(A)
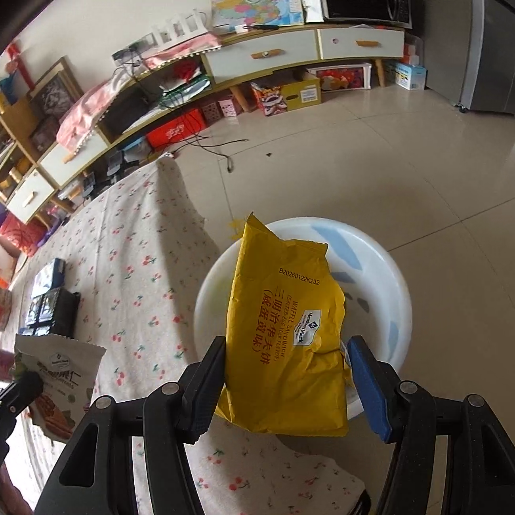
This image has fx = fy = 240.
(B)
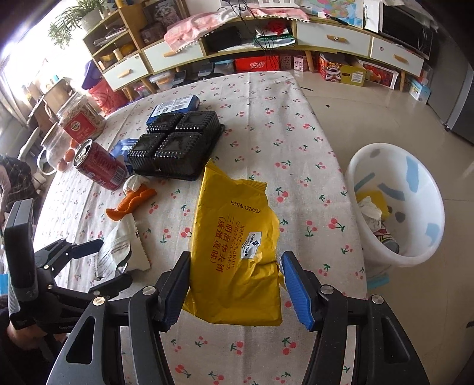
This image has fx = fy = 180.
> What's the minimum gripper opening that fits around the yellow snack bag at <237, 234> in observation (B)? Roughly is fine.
I'd say 6 centimeters.
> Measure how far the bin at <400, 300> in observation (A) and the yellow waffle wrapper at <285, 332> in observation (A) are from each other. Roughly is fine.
About 11 centimeters.
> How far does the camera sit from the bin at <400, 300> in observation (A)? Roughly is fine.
Close to 18 centimeters.
